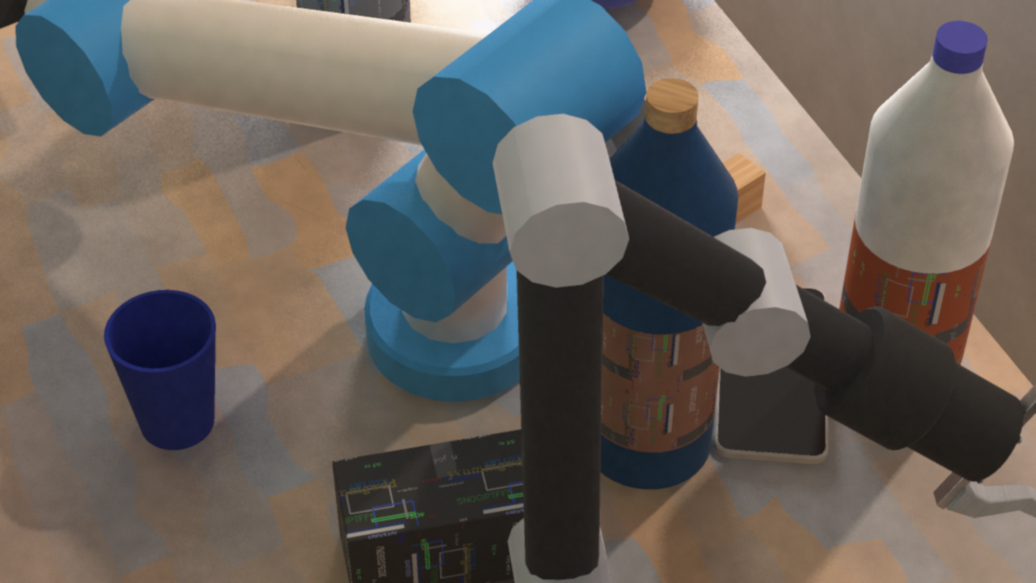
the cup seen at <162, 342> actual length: 0.1 m.
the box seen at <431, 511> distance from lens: 1.2 m.
